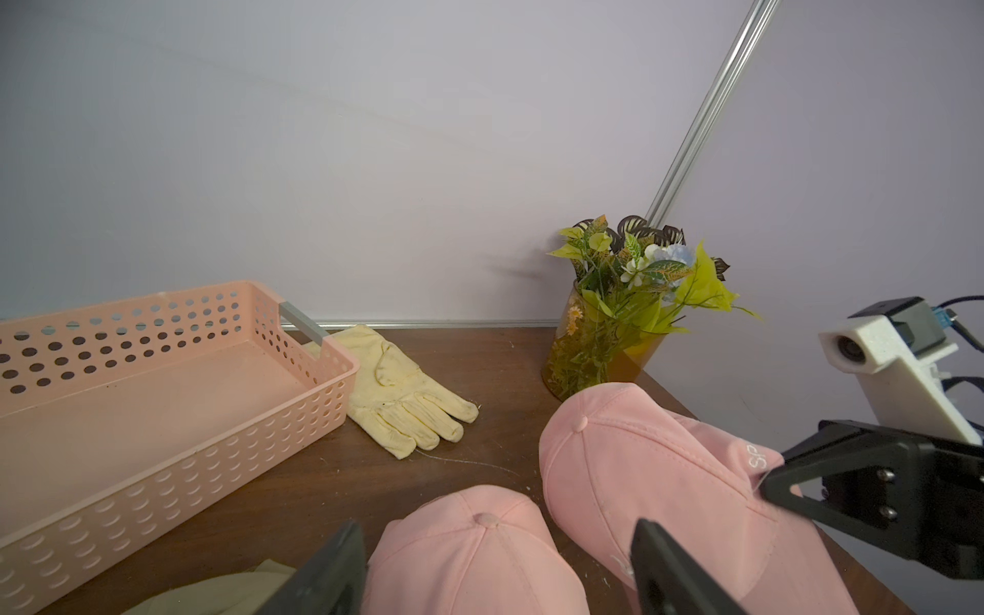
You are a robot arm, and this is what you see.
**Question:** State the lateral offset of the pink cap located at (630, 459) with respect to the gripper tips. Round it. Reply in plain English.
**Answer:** Seen from the wrist camera, the pink cap located at (630, 459) is offset from the fingertips by 9 cm to the right.

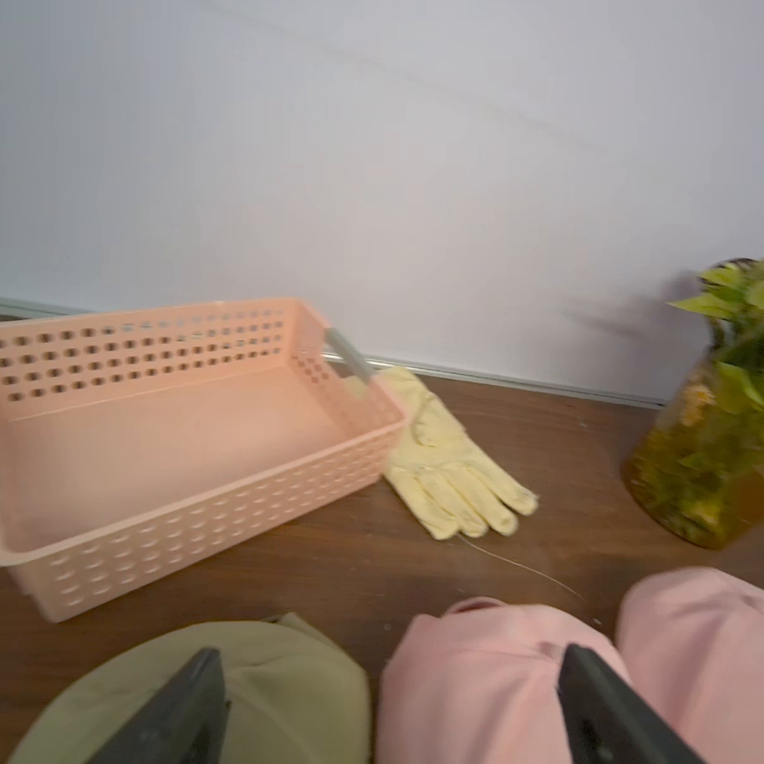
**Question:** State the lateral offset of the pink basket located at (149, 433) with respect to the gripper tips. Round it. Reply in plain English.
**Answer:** Seen from the wrist camera, the pink basket located at (149, 433) is offset from the fingertips by 21 cm to the left.

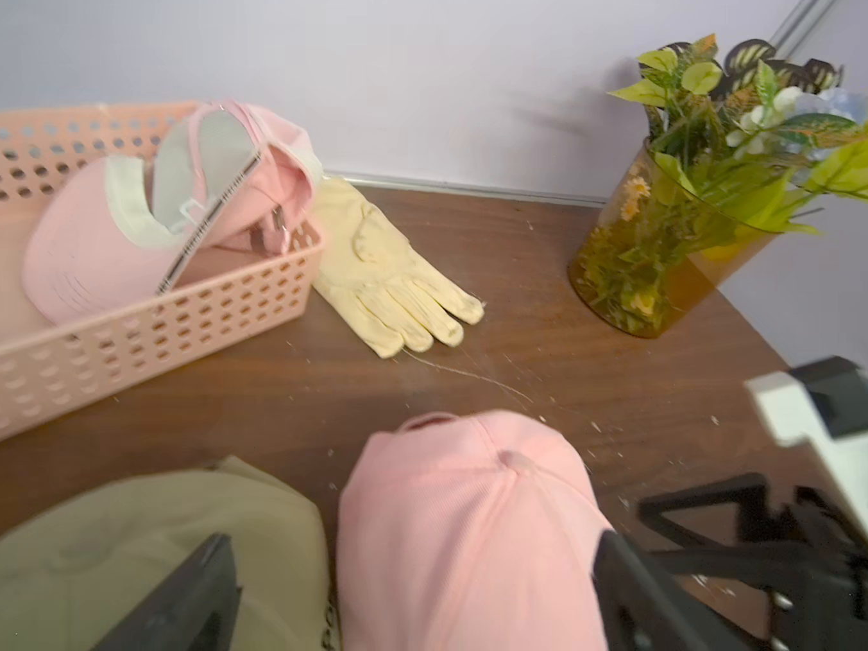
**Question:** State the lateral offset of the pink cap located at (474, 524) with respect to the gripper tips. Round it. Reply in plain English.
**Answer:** Seen from the wrist camera, the pink cap located at (474, 524) is offset from the fingertips by 3 cm to the right.

